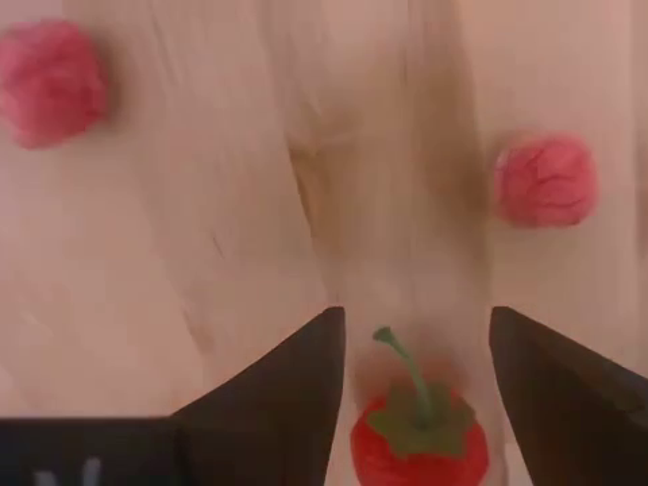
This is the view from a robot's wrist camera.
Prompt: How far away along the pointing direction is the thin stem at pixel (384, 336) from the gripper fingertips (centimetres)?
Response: 2 cm.

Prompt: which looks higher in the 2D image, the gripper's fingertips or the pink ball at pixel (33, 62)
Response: The pink ball at pixel (33, 62).

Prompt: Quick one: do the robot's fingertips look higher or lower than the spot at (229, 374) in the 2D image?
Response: Higher.

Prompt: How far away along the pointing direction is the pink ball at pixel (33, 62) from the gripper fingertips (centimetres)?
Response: 1 cm.

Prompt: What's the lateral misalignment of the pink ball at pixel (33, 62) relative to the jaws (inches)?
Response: Left by 4 in.

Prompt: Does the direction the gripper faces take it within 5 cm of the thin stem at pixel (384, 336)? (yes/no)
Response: Yes.

